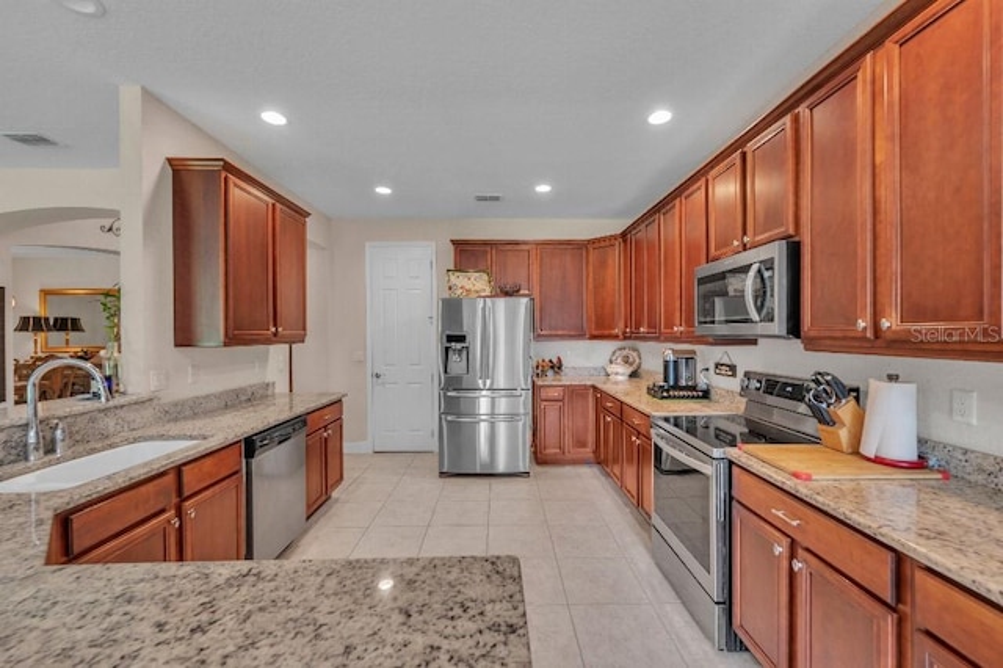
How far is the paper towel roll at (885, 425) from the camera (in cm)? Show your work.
Opposite edges: (889, 380), (889, 460)
True size ≈ 29.4 cm
Size in pixels = 460 − 380 = 80 px
Focal length ≈ 460 px
Depth = focal length × true size ÷ size in pixels = 460 × 29.4 ÷ 80 = 169.1 cm
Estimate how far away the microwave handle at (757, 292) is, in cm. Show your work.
Opposite edges: (756, 262), (758, 323)
True size ≈ 29.2 cm
Size in pixels = √((758 − 756)² + (323 − 262)²) = 61 px
Depth = focal length × true size ÷ size in pixels = 460 × 29.2 ÷ 61 = 220.2 cm
